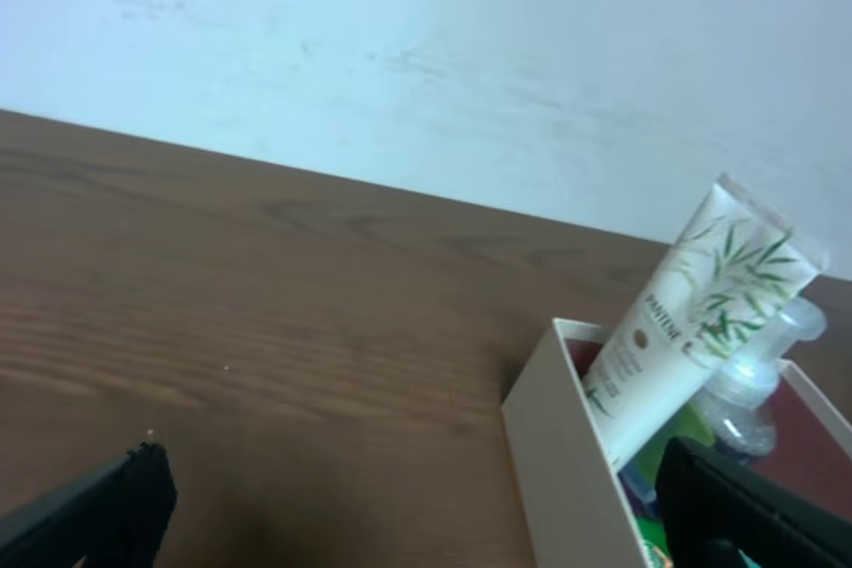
- the bottle at [723, 418] lateral offset: 175 millimeters right
- the tube at [737, 267] sideways correction: 154 millimeters right
- the tube at [737, 267] camera distance: 233 millimeters
